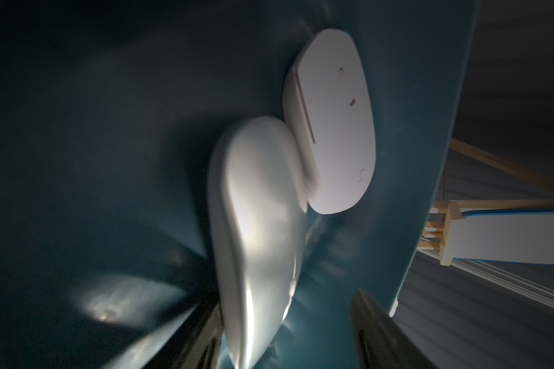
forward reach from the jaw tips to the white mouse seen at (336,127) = 0.04 m
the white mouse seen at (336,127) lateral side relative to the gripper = right
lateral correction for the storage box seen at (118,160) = left
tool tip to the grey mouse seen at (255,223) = 0.04 m
